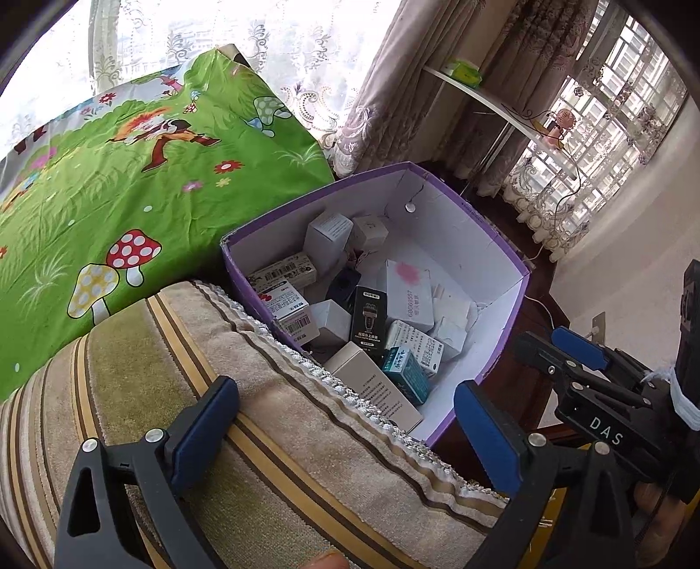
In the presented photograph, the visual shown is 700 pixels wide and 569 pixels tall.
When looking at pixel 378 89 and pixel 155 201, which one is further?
pixel 378 89

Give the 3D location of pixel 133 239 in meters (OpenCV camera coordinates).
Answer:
(-0.205, -0.061, 0.198)

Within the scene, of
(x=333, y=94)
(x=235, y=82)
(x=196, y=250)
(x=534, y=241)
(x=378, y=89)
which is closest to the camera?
(x=196, y=250)

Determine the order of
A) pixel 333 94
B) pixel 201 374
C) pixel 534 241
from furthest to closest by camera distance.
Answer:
pixel 534 241
pixel 333 94
pixel 201 374

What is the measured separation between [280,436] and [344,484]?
0.03m

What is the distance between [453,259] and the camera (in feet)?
1.31

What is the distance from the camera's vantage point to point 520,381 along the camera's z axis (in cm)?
102.7

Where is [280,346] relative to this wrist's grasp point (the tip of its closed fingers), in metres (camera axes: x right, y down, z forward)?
(-0.039, -0.008, 0.029)

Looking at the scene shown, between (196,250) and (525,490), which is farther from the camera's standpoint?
(196,250)

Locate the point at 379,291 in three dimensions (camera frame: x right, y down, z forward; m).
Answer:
(0.042, -0.013, 0.321)

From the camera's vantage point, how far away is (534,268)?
1.34 m

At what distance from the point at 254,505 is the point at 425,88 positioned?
127.8 cm

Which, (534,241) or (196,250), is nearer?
(196,250)

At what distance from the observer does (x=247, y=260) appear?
10.43 inches

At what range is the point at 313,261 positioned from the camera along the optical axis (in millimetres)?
320

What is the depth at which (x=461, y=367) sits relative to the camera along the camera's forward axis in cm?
28.0

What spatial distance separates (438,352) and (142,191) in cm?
39.7

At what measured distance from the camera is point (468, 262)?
384mm

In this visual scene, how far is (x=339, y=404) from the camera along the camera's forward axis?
0.13 m

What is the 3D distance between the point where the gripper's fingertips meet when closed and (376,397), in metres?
0.11

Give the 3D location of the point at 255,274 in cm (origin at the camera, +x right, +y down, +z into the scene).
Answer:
(-10.1, -3.2, 29.1)

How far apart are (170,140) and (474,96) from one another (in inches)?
36.06

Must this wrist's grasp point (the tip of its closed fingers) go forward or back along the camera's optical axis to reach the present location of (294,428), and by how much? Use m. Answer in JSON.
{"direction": "back", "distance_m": 0.032}

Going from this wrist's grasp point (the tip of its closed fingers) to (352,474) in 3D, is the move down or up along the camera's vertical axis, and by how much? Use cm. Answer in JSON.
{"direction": "down", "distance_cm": 3.2}

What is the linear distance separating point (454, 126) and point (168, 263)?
1692 millimetres

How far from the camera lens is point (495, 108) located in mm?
621

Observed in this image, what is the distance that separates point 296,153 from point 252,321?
0.24 meters
